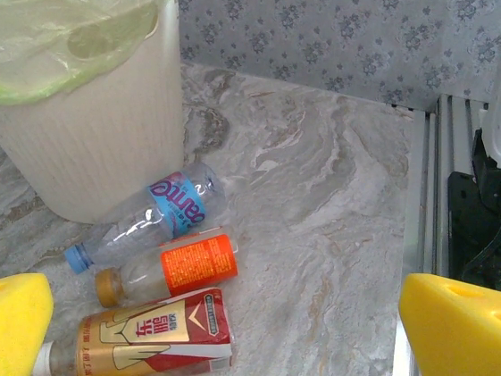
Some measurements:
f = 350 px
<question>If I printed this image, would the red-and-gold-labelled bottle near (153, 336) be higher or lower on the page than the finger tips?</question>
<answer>Lower.</answer>
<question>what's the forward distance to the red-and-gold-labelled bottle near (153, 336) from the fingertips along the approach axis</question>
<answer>Approximately 5.5 in.</answer>
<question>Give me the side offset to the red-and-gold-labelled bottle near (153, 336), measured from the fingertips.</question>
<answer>Left by 2.4 in.</answer>
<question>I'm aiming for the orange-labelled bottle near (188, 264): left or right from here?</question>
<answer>Left.</answer>
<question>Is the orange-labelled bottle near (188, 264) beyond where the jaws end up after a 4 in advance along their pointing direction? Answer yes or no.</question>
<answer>Yes.</answer>
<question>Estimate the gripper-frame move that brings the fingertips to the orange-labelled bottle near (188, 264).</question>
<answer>Left by 1.4 in, down by 7.1 in, forward by 8.4 in.</answer>
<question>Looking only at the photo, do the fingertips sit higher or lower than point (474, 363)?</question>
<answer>Higher.</answer>
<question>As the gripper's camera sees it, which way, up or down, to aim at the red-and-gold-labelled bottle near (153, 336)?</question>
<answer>Down.</answer>
